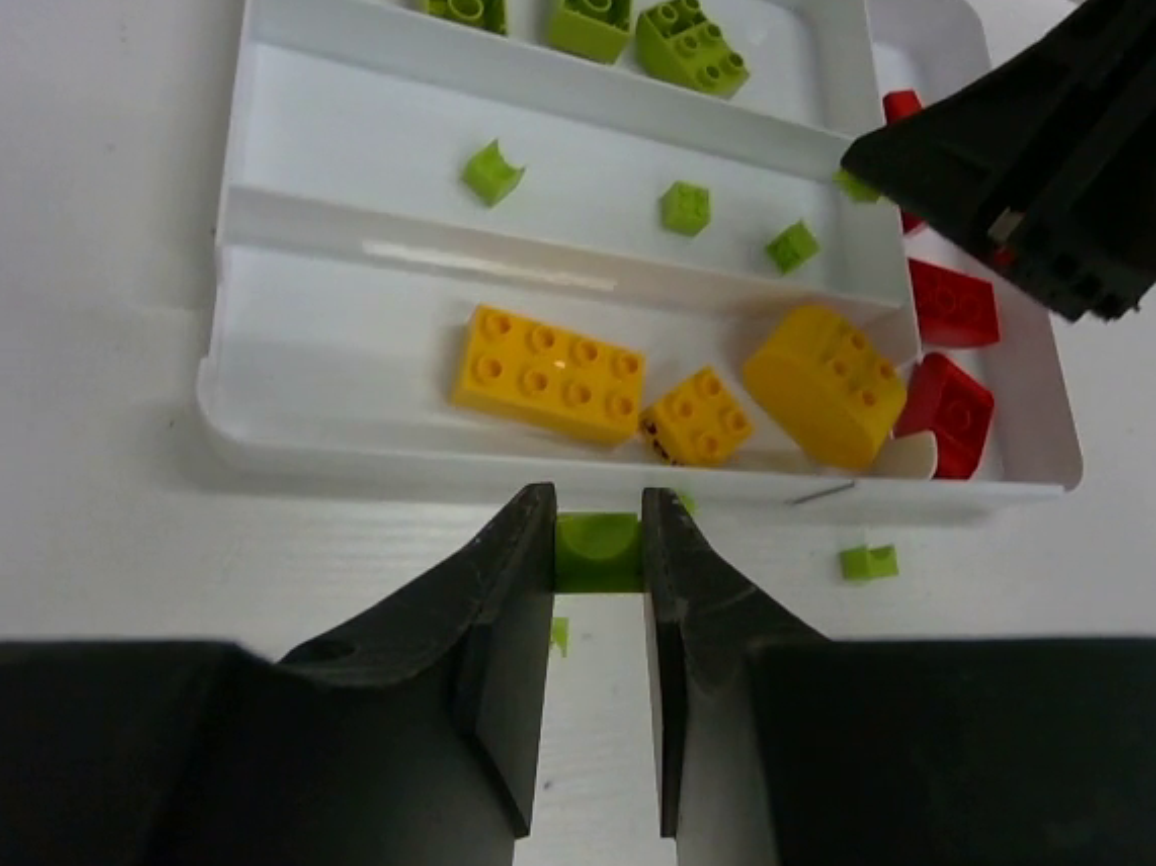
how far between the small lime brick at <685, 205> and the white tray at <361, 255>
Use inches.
About 5.1 in.
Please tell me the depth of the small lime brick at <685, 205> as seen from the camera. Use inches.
About 12.8 in.
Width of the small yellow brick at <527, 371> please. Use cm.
About 3.5 cm.
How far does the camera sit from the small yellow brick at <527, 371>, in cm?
About 26.4 cm.
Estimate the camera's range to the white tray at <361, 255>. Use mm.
About 271 mm.
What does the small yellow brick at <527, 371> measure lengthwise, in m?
About 0.062 m.
